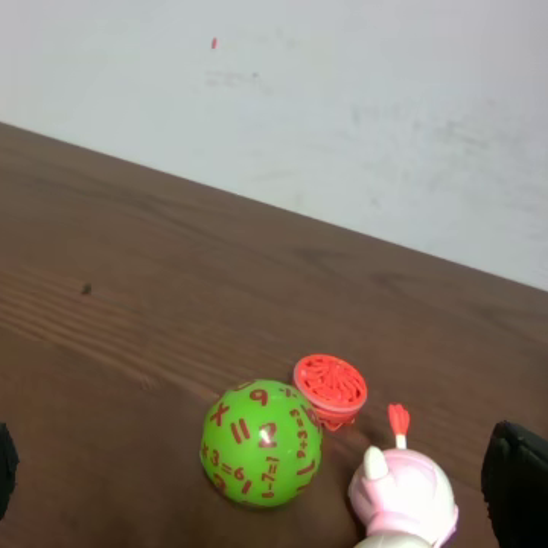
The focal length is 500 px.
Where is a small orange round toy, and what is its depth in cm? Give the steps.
Position in the image: (331, 381)
Opposite edges: (310, 354), (354, 417)
Size in pixels = √((354 - 310)² + (417 - 354)²) = 77 px
True size ≈ 5.3 cm
Depth = focal length · true size / size in pixels = 500 · 5.3 / 77 = 34.4 cm
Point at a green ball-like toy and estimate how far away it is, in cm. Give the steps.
Position in the image: (262, 434)
Opposite edges: (261, 381), (261, 506)
Size in pixels = 506 - 381 = 125 px
True size ≈ 6.1 cm
Depth = focal length · true size / size in pixels = 500 · 6.1 / 125 = 24.4 cm
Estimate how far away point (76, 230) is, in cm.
47.6
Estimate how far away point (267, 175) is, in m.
0.613
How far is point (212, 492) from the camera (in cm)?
27.5
